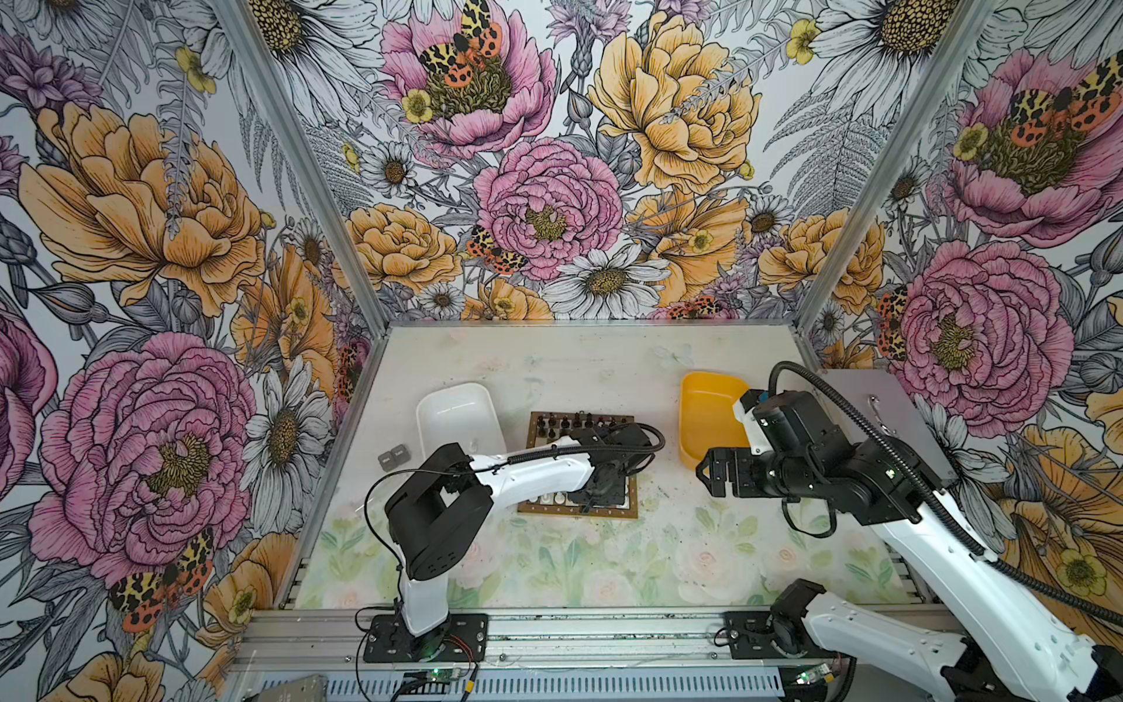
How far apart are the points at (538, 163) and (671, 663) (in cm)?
97.7
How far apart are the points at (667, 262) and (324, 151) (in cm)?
80.9
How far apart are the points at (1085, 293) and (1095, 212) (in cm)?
10.6
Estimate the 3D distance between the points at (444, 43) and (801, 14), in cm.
62.1
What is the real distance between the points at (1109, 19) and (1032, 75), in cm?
9.8
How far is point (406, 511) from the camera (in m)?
0.495
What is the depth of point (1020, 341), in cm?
67.8
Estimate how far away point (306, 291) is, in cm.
95.0
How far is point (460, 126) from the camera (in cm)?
89.1
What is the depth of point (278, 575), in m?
0.851
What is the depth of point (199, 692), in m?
0.667
